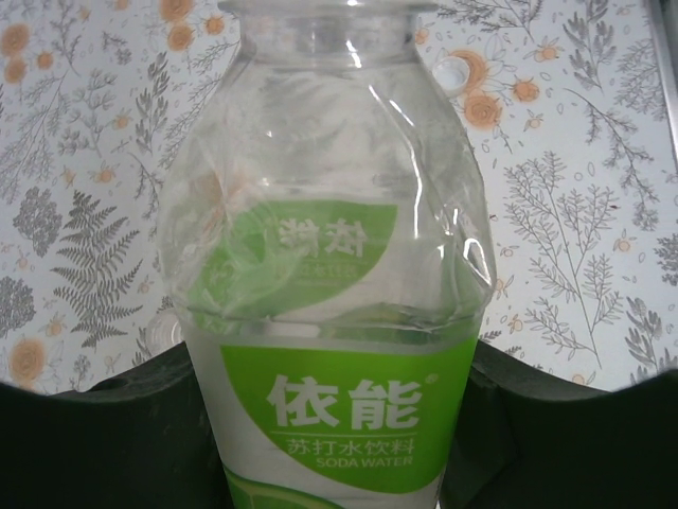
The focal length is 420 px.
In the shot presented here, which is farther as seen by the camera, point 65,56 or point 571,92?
point 65,56

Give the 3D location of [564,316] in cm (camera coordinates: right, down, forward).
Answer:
(17.3, 4.6, 31.1)

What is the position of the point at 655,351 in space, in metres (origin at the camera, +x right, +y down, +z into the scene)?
(0.231, 0.069, 0.296)

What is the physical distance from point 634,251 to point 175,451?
34.9 centimetres

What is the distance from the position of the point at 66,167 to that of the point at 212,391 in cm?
44.4

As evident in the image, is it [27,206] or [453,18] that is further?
[27,206]

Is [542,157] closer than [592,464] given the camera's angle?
No

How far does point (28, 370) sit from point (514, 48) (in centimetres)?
53.4

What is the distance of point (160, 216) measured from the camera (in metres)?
0.39

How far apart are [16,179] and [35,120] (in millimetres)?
67

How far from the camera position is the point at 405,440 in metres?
0.08

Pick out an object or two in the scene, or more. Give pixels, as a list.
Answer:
- green-labelled bottle [328, 265]

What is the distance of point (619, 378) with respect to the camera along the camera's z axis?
29.8 cm

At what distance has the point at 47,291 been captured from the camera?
0.40 metres

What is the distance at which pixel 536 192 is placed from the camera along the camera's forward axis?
1.082 feet

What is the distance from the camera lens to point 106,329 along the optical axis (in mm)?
385

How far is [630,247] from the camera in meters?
0.31

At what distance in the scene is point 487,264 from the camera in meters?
0.33
